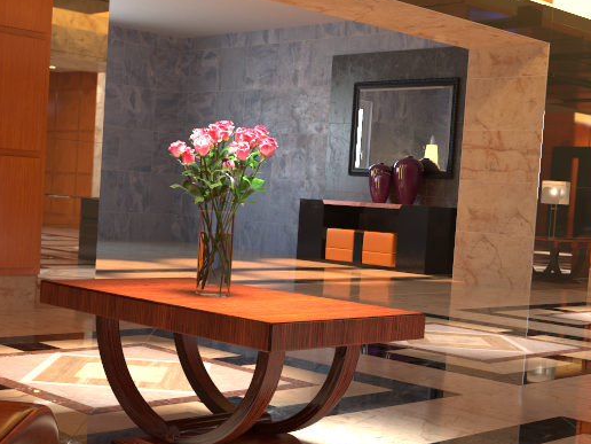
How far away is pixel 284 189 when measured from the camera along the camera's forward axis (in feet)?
51.5

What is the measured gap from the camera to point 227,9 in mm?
14495

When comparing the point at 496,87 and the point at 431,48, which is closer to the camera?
the point at 496,87

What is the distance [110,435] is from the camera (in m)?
3.56

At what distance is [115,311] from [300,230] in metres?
11.1

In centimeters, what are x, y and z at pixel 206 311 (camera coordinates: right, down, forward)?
(-26, 27, 299)

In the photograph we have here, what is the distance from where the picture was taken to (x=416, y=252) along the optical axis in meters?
13.0

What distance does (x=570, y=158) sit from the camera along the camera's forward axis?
475 inches

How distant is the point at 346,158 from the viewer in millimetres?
14845

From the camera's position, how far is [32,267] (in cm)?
688

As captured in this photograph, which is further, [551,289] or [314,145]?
[314,145]

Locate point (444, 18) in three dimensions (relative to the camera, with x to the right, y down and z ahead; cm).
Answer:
(148, -201, 1033)

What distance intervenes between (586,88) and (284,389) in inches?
339

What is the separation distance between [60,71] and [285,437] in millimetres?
4183

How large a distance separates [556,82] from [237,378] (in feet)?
25.8

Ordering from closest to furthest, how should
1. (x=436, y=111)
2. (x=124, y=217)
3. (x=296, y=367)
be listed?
(x=296, y=367)
(x=436, y=111)
(x=124, y=217)

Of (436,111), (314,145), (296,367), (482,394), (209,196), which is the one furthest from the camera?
(314,145)

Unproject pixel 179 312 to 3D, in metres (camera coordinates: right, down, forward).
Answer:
(-0.36, 0.28, 3.08)

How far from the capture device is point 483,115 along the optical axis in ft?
39.6

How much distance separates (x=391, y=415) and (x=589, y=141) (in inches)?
347

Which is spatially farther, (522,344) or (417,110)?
(417,110)

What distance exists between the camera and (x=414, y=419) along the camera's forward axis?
166 inches

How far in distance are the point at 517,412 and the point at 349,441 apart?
1098mm
